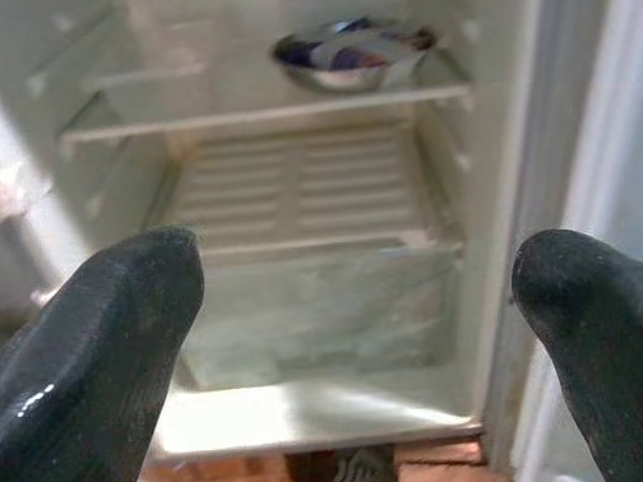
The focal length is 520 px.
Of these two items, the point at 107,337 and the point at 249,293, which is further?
the point at 249,293

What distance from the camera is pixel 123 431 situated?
0.237 feet

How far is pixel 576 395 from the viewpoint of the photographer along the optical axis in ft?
0.28

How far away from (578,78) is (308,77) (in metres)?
0.26

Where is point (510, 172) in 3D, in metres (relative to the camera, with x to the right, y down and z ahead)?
(0.152, -0.055, 0.412)

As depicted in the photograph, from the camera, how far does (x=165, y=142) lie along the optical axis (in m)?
0.75

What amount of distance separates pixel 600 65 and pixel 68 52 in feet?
1.57

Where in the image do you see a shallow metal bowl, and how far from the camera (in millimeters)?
(351, 54), 479 millimeters

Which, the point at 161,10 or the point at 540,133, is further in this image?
the point at 161,10

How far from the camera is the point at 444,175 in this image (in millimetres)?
615

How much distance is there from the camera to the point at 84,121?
19.58 inches

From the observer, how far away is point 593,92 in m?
0.25

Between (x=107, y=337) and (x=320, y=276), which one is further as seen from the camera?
(x=320, y=276)

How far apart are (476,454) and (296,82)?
51.8 centimetres

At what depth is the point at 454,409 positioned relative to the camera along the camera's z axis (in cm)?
67.4

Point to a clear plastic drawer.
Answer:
[315,310]

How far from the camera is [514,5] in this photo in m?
0.34

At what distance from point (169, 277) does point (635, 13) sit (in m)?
0.23

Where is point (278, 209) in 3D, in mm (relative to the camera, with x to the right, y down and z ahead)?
(-51, -37, 625)
